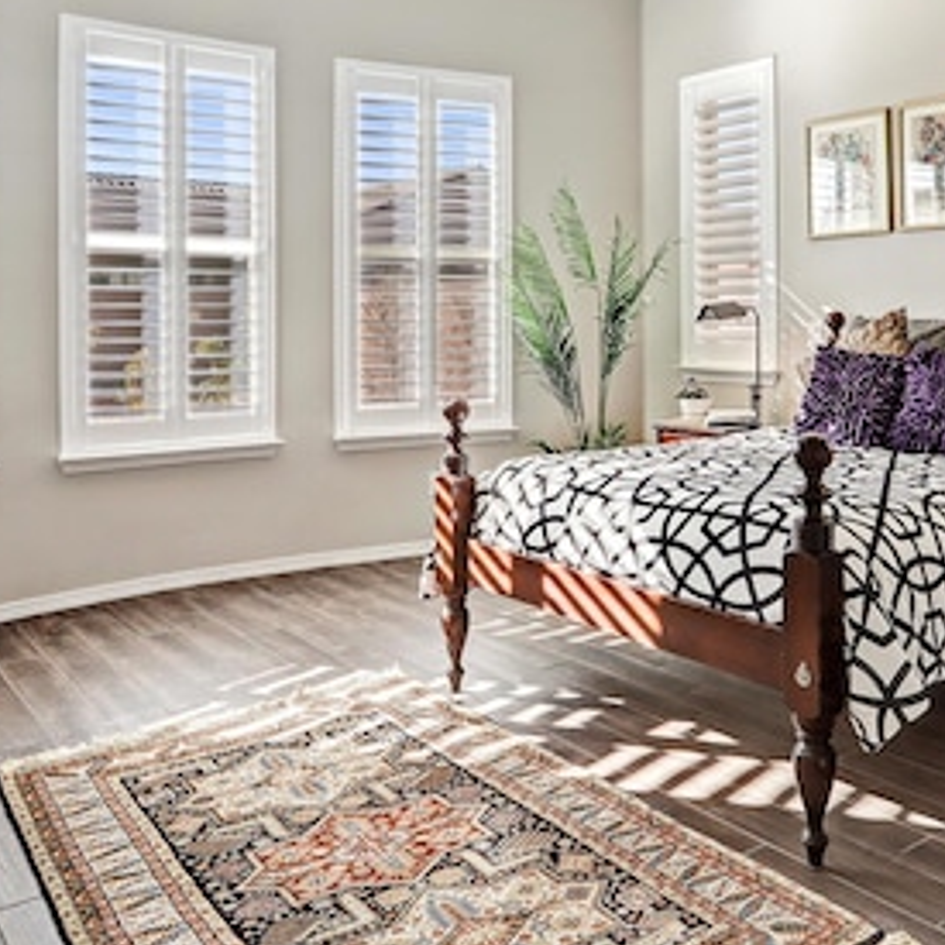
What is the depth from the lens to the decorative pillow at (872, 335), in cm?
430.1
